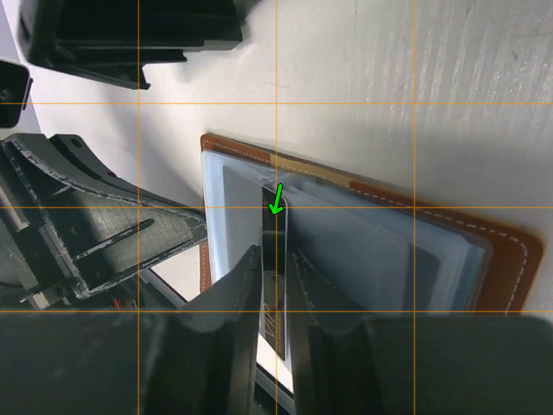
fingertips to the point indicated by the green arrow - 0.8 inches
